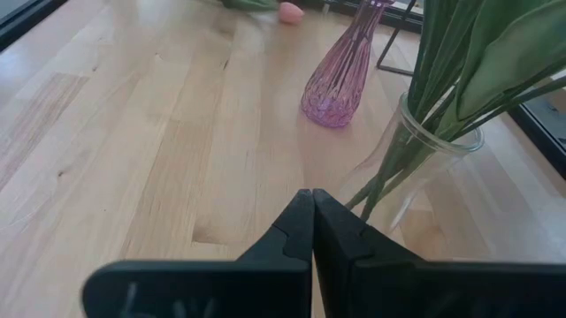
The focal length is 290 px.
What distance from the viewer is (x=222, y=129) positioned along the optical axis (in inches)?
11.89

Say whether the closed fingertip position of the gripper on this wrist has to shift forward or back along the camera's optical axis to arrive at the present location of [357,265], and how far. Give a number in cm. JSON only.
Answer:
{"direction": "back", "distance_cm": 5.1}

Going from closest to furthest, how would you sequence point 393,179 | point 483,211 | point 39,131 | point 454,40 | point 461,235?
point 454,40 → point 393,179 → point 39,131 → point 461,235 → point 483,211

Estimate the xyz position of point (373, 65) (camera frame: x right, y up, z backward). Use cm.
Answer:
(14.7, 15.4, -47.9)

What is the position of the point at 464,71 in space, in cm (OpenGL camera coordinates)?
(6.6, 3.2, -10.6)

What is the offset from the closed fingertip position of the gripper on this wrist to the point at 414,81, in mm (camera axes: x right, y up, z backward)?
(53, 56, -32)

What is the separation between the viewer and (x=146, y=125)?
0.919 ft

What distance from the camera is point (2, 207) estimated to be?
20.2cm

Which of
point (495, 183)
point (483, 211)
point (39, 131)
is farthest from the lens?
point (495, 183)

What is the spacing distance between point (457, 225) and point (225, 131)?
0.846 ft

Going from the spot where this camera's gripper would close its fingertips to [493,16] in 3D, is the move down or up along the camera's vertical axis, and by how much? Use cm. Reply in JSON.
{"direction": "up", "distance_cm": 6.4}

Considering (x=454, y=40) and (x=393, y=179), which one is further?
(x=393, y=179)

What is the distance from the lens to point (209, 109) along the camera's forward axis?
0.32 meters

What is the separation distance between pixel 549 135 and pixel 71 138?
61.5cm

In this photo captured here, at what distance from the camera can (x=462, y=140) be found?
0.446ft

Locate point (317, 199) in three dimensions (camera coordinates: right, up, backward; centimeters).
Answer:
(1.0, -1.3, -9.5)

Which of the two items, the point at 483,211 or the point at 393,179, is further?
the point at 483,211

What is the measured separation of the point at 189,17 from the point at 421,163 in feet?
1.38

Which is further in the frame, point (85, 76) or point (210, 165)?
point (85, 76)

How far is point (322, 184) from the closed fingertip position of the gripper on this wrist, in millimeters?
180

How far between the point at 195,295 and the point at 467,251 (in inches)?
12.29

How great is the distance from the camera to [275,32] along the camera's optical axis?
1.547 feet

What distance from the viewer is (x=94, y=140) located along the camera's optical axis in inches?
10.05

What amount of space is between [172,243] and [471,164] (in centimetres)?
36.1

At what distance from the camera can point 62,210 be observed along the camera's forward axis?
0.21 m

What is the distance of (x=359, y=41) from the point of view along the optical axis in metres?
0.29

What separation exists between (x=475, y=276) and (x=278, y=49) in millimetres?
442
